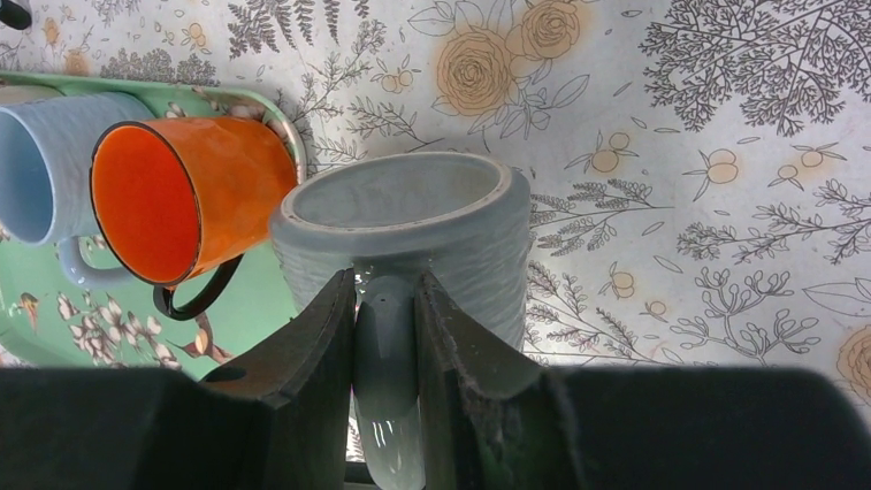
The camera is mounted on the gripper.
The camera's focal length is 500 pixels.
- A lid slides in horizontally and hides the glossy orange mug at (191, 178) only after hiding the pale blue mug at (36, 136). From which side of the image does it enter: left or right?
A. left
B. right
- A.
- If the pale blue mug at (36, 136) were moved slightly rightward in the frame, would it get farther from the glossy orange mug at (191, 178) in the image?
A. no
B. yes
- A.
